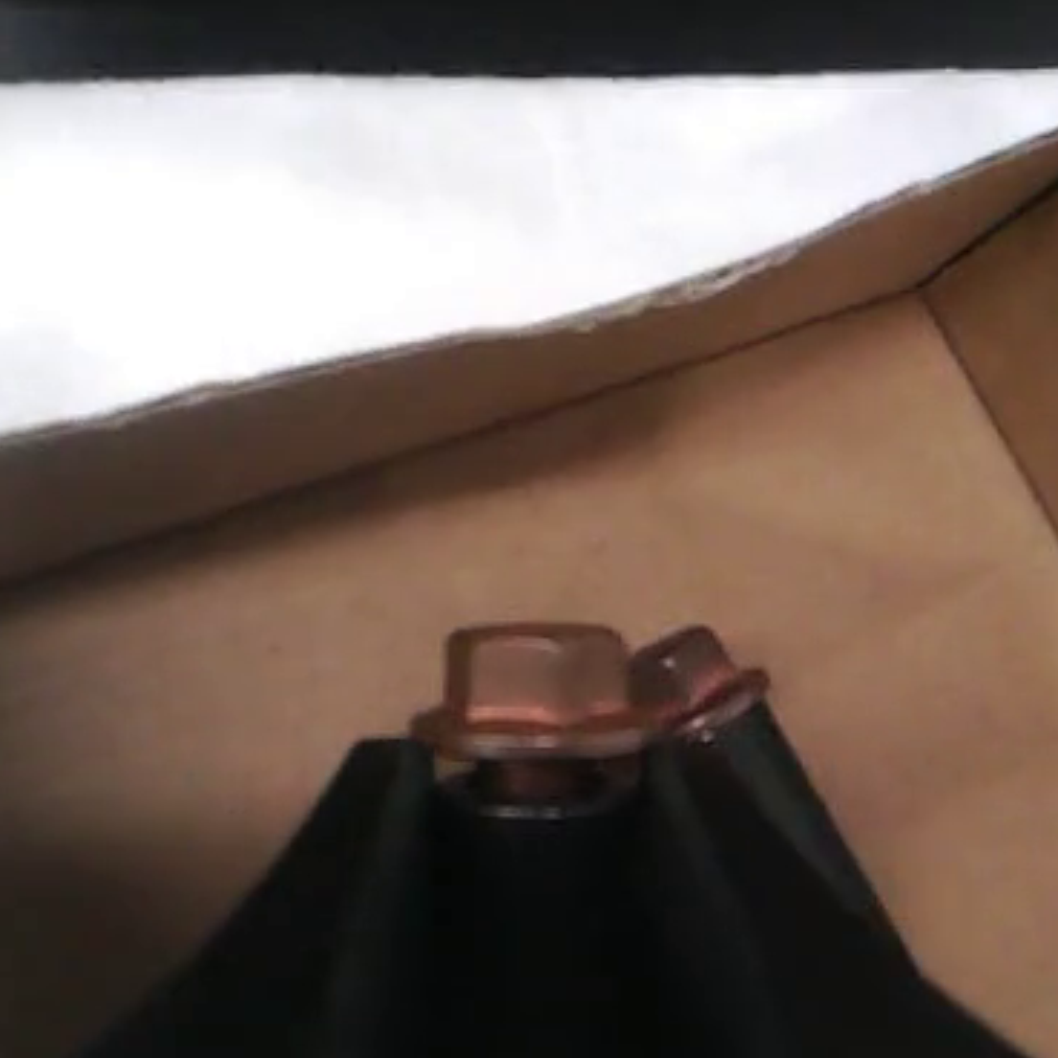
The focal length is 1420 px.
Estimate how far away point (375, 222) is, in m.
0.186
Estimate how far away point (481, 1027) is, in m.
0.107
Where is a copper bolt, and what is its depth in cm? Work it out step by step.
Position in the image: (682, 674)
Edges: (670, 635), (722, 722)
Span in the image = √((722 − 670)² + (722 − 635)²) = 101 px
Physical span ≈ 1.2 cm
Distance from the camera = focal length × physical span / span in the image = 1420 × 1.2 / 101 = 16.9 cm
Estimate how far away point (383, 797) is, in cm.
10.2
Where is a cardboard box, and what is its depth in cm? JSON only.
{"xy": [1033, 461], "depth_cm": 19.6}
